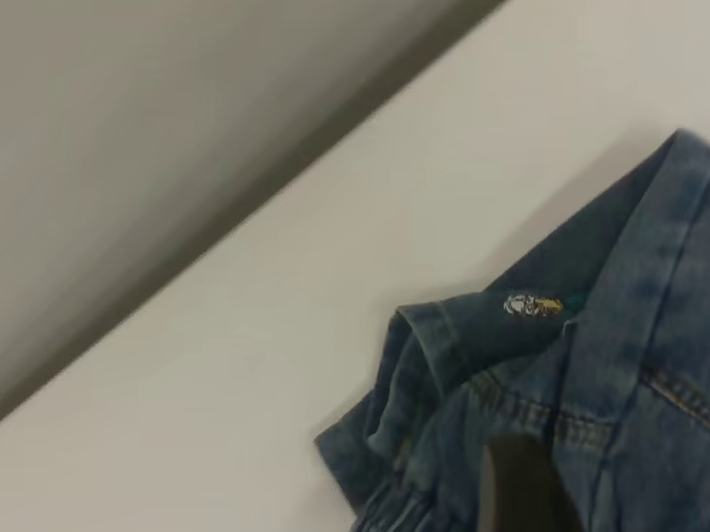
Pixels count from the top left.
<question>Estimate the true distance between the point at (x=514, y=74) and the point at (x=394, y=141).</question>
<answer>Approx. 2.3in.</answer>
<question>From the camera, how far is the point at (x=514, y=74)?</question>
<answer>Approx. 14.9in.</answer>
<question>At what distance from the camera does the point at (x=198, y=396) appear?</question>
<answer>Approx. 15.1in.</answer>
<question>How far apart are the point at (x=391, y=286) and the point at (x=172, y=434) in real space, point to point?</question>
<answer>Approx. 4.7in.</answer>
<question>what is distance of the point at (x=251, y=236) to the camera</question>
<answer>Approx. 15.5in.</answer>
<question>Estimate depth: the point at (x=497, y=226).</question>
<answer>Approx. 14.3in.</answer>
